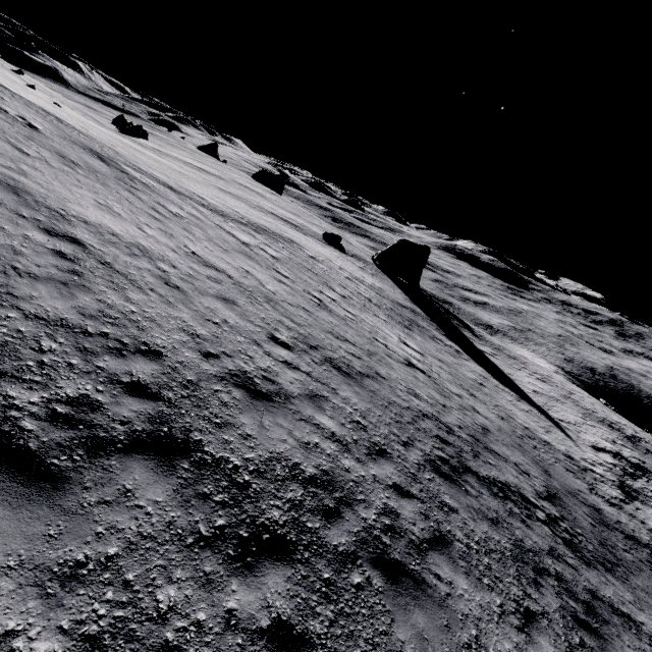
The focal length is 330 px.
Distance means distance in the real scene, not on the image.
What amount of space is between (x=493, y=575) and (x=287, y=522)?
16.8ft

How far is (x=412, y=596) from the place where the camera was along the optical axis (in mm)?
5426

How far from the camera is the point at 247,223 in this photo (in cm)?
2267

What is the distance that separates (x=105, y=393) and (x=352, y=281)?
73.7ft

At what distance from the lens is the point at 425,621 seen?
5.20 metres

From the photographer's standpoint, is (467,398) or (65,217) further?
(467,398)

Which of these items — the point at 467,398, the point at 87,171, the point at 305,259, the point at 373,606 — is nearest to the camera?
the point at 373,606

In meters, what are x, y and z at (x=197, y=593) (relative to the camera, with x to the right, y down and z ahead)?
(-1.52, 3.16, 3.85)

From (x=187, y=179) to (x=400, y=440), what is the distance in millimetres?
27583

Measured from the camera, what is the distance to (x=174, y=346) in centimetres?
701

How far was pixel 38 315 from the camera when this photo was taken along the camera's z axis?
5648 millimetres

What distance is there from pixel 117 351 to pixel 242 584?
4.37 m

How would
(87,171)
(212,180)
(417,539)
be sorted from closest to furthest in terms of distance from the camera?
1. (417,539)
2. (87,171)
3. (212,180)

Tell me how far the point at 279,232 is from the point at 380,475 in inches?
919

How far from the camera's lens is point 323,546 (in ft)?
17.2

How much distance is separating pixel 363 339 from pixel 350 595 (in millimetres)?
10624

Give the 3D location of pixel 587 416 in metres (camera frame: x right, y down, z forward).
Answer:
(24.76, 8.54, 30.89)

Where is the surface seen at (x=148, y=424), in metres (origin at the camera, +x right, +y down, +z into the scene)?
(-2.84, 1.57, 5.21)

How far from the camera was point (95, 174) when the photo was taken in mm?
12656

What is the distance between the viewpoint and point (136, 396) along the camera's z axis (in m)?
5.48

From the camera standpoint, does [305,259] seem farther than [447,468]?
Yes

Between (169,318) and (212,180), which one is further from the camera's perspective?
(212,180)

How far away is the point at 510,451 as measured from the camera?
14.1 m
